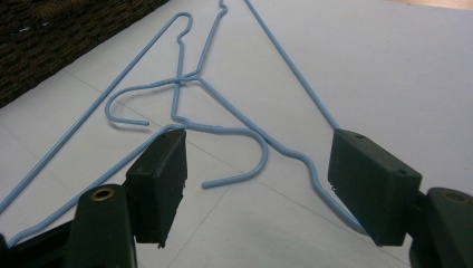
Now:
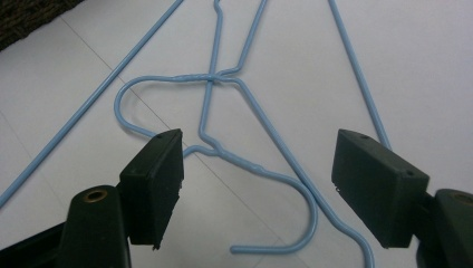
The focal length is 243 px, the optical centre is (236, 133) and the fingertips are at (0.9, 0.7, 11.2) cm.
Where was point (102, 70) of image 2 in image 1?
[95, 95]
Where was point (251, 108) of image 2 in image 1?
[210, 94]
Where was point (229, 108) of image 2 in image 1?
[193, 98]
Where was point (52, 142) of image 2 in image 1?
[57, 146]
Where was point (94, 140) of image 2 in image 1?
[90, 138]
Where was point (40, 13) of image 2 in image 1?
[47, 67]
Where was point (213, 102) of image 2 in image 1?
[181, 96]
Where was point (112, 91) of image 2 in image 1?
[103, 105]
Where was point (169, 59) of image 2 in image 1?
[145, 77]
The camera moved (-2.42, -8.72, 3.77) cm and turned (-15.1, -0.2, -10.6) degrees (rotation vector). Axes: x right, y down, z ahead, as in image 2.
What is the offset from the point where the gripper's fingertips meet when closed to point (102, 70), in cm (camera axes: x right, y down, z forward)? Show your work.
In image 1: (95, 95)
Lens distortion: small
Corrected for the turn = (95, 95) rotated by (15.1, 0.2, 10.6) degrees = (99, -3)
Parallax in y = -3 - 70 = -73 px
Pixels from centre = -3 - 133 = -136 px
Depth = (focal length * move down - pixels from centre * move ahead) / parallax = (243 * (-8.72) - (-136) * 3.77) / (-73) = (-2118.96 - (-512.72)) / (-73) = -1606.24 / (-73) = 22.0 cm
Right of the camera = (x - centre x) * depth / focal length = (102 - 236) * 22.0 / 243 = -12.1 cm
Down from the camera = (y - centre y) * depth / focal length = (70 - 133) * 22.0 / 243 = -5.7 cm
Offset = (right, down, depth) - fingertips = (-12.1, -5.7, 22.0) - (0.9, 0.7, 11.2) = (-13.0, -6.4, 10.8) cm
Would closing now pinch that exact spot? no
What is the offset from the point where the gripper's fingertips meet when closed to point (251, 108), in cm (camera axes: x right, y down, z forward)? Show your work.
In image 1: (210, 94)
Lens distortion: small
Corrected for the turn = (210, 94) rotated by (15.1, 0.2, 10.6) degrees = (223, 20)
Parallax in y = 20 - 108 = -88 px
Pixels from centre = 20 - 133 = -113 px
Depth = (focal length * move down - pixels from centre * move ahead) / parallax = (243 * (-8.72) - (-113) * 3.77) / (-88) = (-2118.96 - (-426.01)) / (-88) = -1692.95 / (-88) = 19.2 cm
Right of the camera = (x - centre x) * depth / focal length = (251 - 236) * 19.2 / 243 = 1.2 cm
Down from the camera = (y - centre y) * depth / focal length = (108 - 133) * 19.2 / 243 = -2.0 cm
Offset = (right, down, depth) - fingertips = (1.2, -2.0, 19.2) - (0.9, 0.7, 11.2) = (0.3, -2.7, 8.0) cm
Would closing now pinch that exact spot? no
